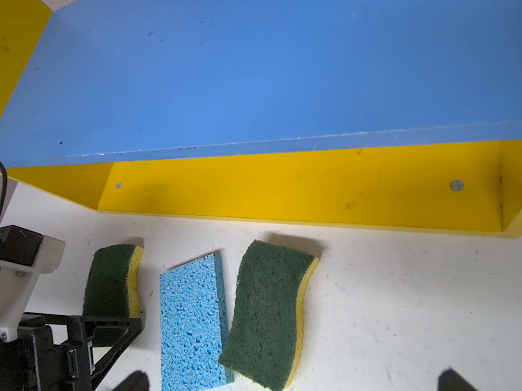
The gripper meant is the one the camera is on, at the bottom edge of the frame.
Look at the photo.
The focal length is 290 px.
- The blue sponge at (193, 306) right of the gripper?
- no
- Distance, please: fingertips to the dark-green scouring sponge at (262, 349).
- Around 6.5 in to the dark-green scouring sponge at (262, 349).
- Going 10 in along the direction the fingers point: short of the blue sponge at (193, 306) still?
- no
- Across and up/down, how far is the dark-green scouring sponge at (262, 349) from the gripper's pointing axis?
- The sideways and vertical offset from the gripper's axis to the dark-green scouring sponge at (262, 349) is 1.1 in to the left and 4.6 in down.
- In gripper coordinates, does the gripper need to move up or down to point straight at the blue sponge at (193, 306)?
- To aim directly at the blue sponge at (193, 306), the end effector must shift, in its own frame, down.
